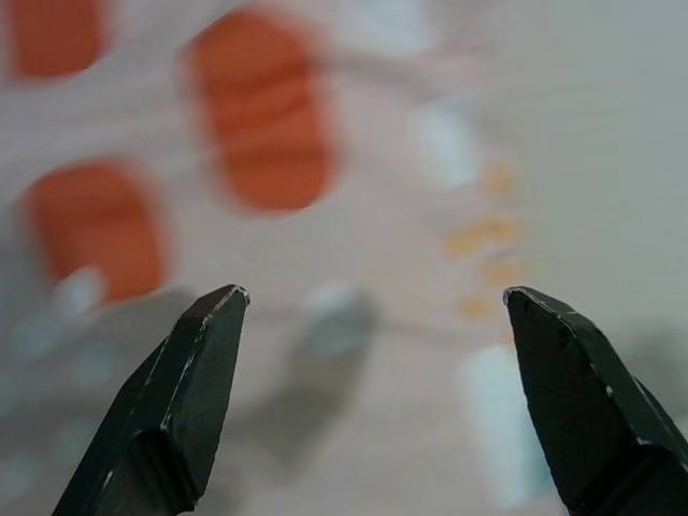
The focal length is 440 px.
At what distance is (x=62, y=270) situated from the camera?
0.477 ft

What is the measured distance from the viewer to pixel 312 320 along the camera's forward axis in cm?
15.7

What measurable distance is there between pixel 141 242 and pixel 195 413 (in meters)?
0.09

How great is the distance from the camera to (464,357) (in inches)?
6.84

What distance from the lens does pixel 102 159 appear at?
0.495ft

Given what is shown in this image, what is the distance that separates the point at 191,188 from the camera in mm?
155

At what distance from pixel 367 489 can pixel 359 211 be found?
10.2cm

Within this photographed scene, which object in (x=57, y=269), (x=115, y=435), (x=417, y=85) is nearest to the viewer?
(x=115, y=435)

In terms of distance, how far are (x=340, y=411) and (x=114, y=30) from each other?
0.527ft

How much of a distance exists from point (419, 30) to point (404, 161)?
0.06 meters

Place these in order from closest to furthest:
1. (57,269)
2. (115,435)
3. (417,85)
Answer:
1. (115,435)
2. (57,269)
3. (417,85)

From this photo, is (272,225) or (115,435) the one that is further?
(272,225)

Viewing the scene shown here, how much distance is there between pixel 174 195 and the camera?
0.503 ft

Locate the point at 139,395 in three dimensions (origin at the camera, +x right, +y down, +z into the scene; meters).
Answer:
(-0.034, 0.023, 0.071)

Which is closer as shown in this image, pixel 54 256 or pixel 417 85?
pixel 54 256

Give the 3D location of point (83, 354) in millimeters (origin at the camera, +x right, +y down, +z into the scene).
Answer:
(-86, 33, 142)

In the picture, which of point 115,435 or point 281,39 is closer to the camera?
point 115,435

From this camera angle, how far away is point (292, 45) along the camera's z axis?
16.8 cm

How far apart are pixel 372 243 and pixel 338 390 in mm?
56

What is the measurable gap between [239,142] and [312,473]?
0.398 feet

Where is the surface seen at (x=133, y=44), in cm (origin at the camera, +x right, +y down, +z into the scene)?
(-7.8, -7.7, 16.0)

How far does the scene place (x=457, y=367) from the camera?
0.17 m

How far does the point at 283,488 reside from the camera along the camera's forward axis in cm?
14.6
